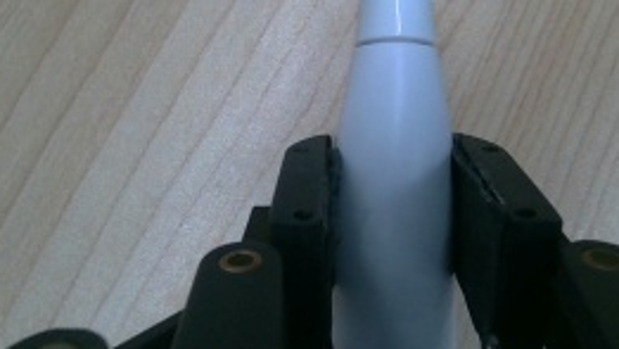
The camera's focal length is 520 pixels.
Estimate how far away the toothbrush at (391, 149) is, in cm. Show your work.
Physical size ~ 1.9 cm
Edge pixels: (340, 149), (449, 149)
Apparent size = 449 - 340 = 109 px
Depth = focal length * physical size / apparent size = 520 * 1.9 / 109 = 9.1 cm
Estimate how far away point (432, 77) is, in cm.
9.2
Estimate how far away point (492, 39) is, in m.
0.114
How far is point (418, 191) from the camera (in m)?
0.090
